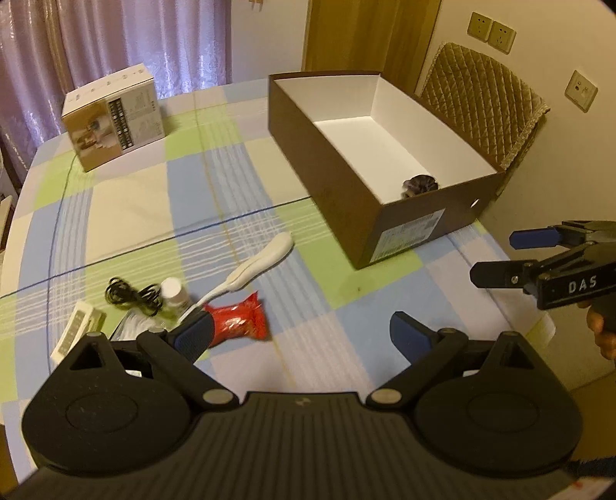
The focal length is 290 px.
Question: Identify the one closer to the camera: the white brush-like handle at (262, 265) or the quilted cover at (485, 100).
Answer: Closer: the white brush-like handle

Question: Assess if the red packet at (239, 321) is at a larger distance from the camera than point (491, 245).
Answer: no

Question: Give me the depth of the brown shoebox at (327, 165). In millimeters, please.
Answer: Maybe 338 mm.

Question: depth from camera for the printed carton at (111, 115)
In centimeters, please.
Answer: 38.5 cm.

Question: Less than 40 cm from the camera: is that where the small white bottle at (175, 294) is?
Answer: yes

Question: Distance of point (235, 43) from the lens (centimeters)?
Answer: 113.0 cm from the camera.

